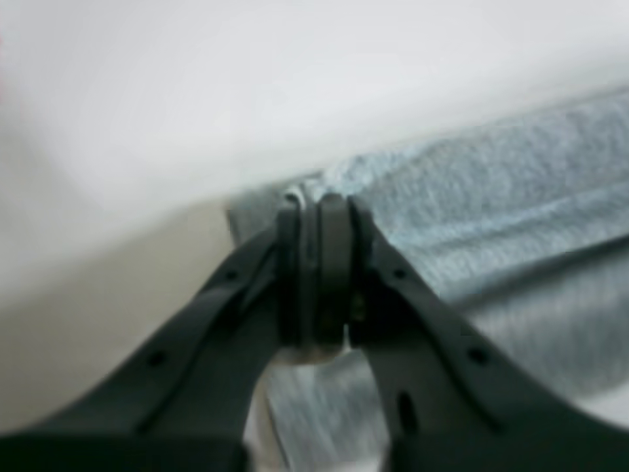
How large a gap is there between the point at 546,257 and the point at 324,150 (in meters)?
0.12

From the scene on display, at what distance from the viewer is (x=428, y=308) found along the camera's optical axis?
73 mm

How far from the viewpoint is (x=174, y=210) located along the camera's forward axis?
0.20 metres

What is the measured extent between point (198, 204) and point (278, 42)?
0.10 meters

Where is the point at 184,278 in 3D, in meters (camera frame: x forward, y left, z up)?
(0.191, 0.069, -0.023)

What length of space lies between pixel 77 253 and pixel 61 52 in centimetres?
12.5

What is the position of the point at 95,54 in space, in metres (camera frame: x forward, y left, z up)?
(0.215, 0.131, 0.109)

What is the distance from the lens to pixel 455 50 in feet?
0.59

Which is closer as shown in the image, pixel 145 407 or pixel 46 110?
pixel 145 407

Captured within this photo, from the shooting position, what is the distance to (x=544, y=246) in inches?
6.03

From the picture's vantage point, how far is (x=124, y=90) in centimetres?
21.0

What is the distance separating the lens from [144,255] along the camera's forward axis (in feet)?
0.64

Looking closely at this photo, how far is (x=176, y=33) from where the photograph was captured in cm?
20.9

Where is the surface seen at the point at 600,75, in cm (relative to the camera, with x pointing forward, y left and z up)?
(16.9, -13.9, 7.8)

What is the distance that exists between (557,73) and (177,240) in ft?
0.69

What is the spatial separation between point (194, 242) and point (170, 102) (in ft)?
0.27

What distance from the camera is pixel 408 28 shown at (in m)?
0.19

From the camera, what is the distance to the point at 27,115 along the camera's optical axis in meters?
0.22

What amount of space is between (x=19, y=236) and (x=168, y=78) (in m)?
0.13

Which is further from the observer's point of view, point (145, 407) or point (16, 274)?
point (16, 274)
